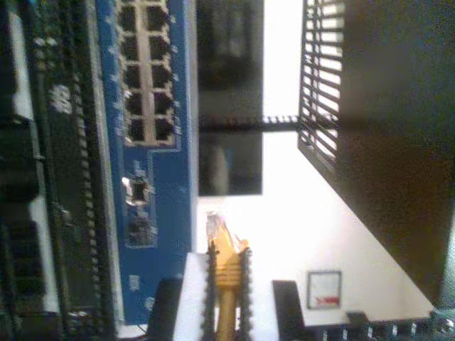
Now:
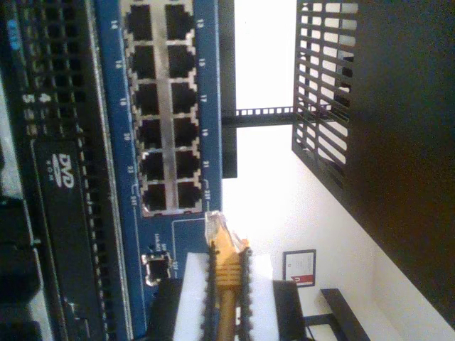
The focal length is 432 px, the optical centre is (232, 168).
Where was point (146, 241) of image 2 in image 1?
[128, 166]
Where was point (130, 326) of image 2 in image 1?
[115, 239]
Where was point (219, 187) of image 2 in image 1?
[186, 122]
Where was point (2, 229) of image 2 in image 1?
[16, 144]
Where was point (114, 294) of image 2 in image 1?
[101, 207]
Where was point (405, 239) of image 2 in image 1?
[378, 209]
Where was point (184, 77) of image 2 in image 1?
[159, 32]
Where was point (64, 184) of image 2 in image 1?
[63, 110]
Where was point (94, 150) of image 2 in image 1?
[87, 84]
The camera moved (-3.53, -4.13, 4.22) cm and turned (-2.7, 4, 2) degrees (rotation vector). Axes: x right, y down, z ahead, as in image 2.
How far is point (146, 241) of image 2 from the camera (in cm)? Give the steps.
In image 1: (128, 166)
Lens distortion: small
Without the rotation = (128, 166) rotated by (2.7, -4, -2) degrees = (95, 150)
Parallax in y = 150 − 241 = -91 px
Pixels from centre = 150 − 168 = -18 px
Depth = (focal length × move down − pixels from centre × move ahead) ÷ parallax = (432 × (-4.13) − (-18) × 4.22) ÷ (-91) = (-1784.16 − (-75.96)) ÷ (-91) = -1708.2 ÷ (-91) = 18.8 cm
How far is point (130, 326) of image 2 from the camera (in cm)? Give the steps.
In image 1: (115, 239)
Lens distortion: small
Without the rotation = (115, 239) rotated by (2.7, -4, -2) degrees = (85, 224)
Parallax in y = 224 − 326 = -102 px
Pixels from centre = 224 − 168 = 56 px
Depth = (focal length × move down − pixels from centre × move ahead) ÷ parallax = (432 × (-4.13) − 56 × 4.22) ÷ (-102) = (-1784.16 − 236.32) ÷ (-102) = -2020.48 ÷ (-102) = 19.8 cm
